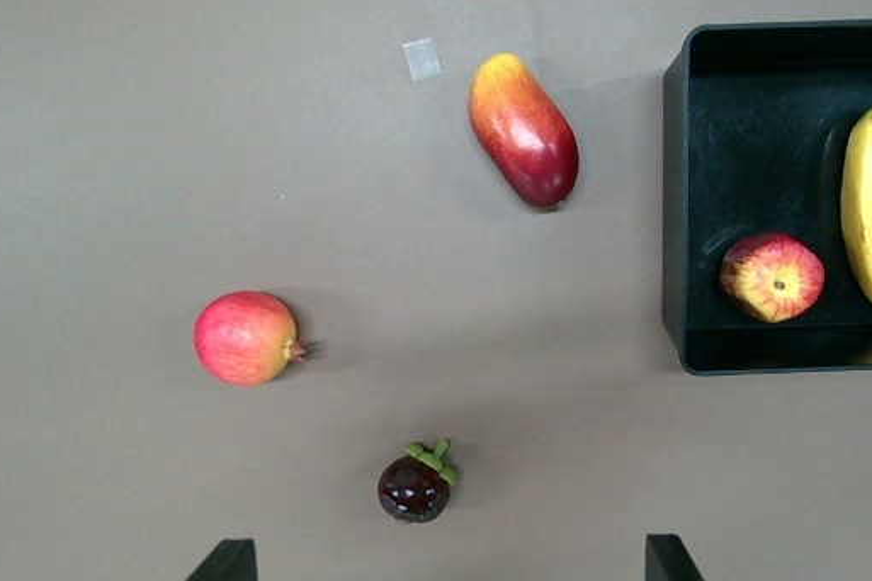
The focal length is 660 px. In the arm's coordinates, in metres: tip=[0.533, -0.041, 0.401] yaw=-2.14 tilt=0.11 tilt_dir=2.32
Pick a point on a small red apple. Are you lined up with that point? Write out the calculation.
Small red apple: at (772, 277)
Going straight down, the gripper lands at: (497, 281)
Offset right in the image ≈ 0.211 m
Offset up in the image ≈ 0.008 m
Image right, in the arm's axes = (cos(yaw), sin(yaw)) = (cos(-2.14), sin(-2.14)) = (-0.539, -0.842)
Image up, in the arm's axes = (-sin(yaw), cos(yaw)) = (0.842, -0.539)
Move = offset right * image right + offset up * image up = 0.211 * (-0.539, -0.842) + 0.008 * (0.842, -0.539) = (-0.107, -0.182) m
New position = tip + move = (0.533, -0.041) + (-0.107, -0.182) = (0.426, -0.223) m
Distance to move = sqrt((-0.107)^2 + (-0.182)^2) = 0.211 m
Lined up (within 0.02 m)? 0.211 >= 0.02, so no
